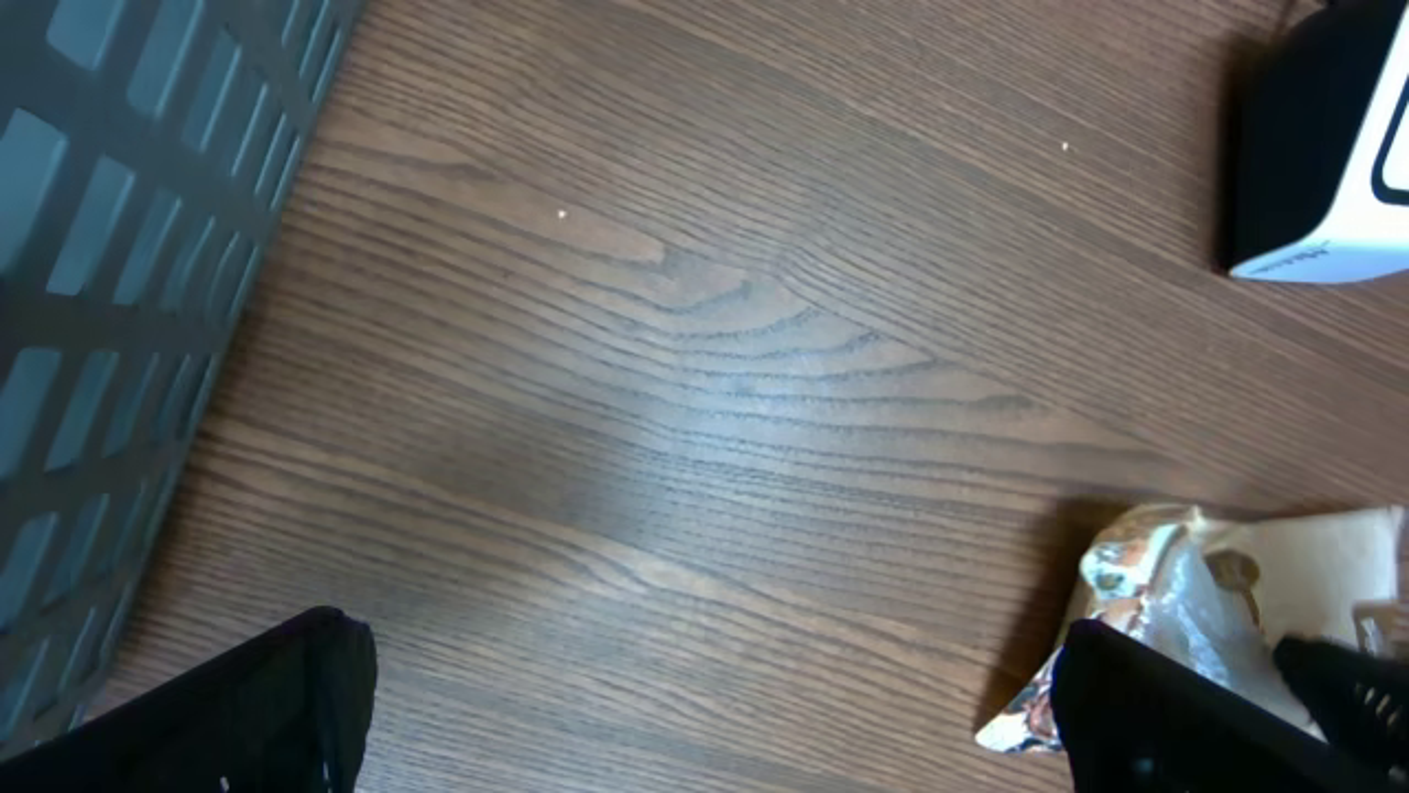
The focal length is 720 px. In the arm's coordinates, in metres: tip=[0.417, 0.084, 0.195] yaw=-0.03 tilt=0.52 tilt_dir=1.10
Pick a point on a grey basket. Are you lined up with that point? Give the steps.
Grey basket: at (164, 91)
Spot straight below the gripper: (586, 484)
Gap right in the image ~ -0.092 m
Gap up in the image ~ 0.092 m
Image right, in the arm's axes = (cos(yaw), sin(yaw)) = (cos(-0.03), sin(-0.03)) = (1.000, -0.030)
Image up, in the arm's axes = (-sin(yaw), cos(yaw)) = (0.030, 1.000)
Move = gap right * image right + gap up * image up = -0.092 * (1.000, -0.030) + 0.092 * (0.030, 1.000) = (-0.089, 0.095) m
New position = tip + move = (0.417, 0.084) + (-0.089, 0.095) = (0.328, 0.179) m
Distance to move = sqrt((-0.089)**2 + 0.095**2) = 0.130 m
Lined up (within 0.02 m)? 0.130 >= 0.02, so no
